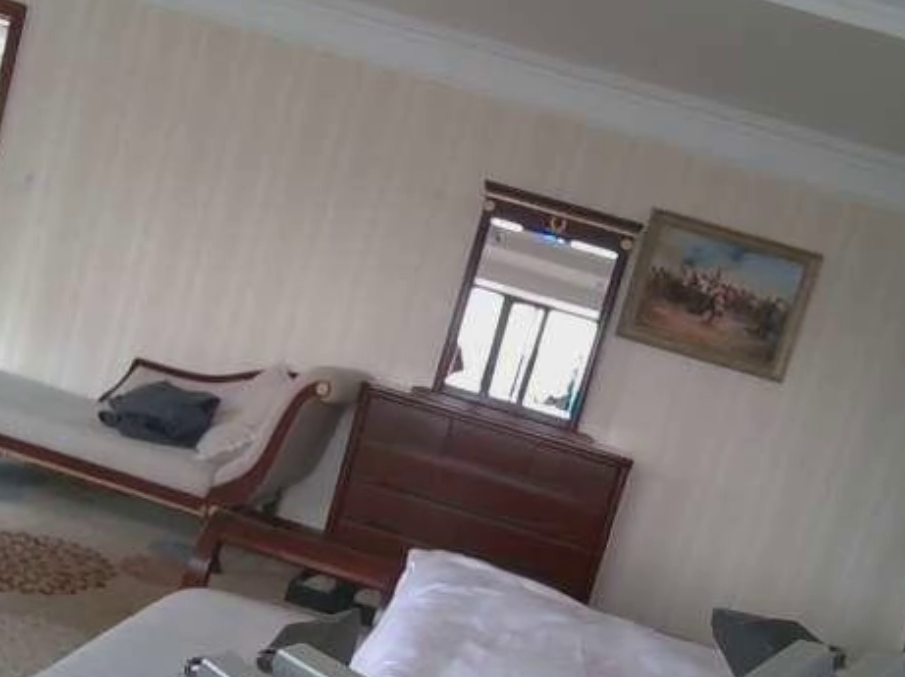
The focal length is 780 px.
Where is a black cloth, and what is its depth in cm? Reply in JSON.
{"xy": [159, 413], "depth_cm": 312.5}
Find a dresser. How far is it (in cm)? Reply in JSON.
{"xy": [442, 471], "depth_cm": 320.7}
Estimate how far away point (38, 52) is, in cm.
357.4
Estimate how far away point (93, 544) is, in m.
2.89
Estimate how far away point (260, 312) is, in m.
3.64
